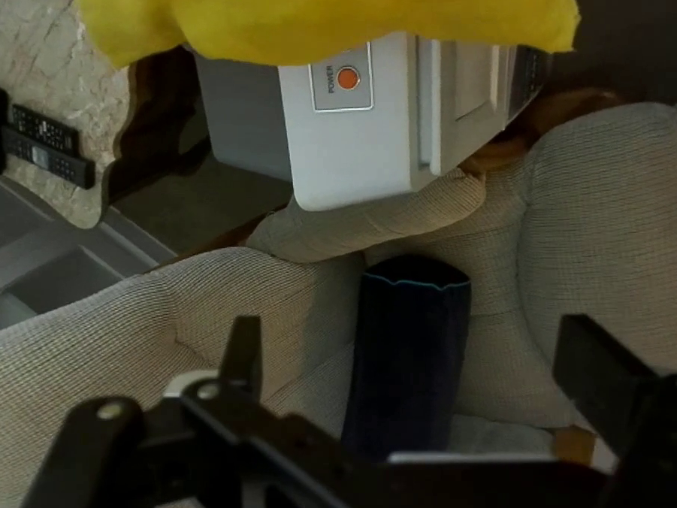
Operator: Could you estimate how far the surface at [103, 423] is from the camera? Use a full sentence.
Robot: In this image, the depth of the surface at [103, 423] is roughly 10.0 cm.
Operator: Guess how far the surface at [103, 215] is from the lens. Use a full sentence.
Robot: The surface at [103, 215] appears at a camera distance of 97.8 cm.
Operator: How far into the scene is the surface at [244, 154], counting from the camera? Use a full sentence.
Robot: The surface at [244, 154] lies at roughly 53.8 cm from the camera.
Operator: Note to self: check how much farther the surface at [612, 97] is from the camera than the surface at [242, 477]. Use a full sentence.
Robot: The difference in camera distance, the surface at [612, 97] minus the surface at [242, 477], is 69.4 cm.
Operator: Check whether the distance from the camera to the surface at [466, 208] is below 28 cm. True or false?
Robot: False.
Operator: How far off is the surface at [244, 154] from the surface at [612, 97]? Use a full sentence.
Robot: In the real scene, the surface at [612, 97] and the surface at [244, 154] are separated by 54.7 cm, point to point.
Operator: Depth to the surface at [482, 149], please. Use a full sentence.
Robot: The surface at [482, 149] sits 75.9 cm from the camera.
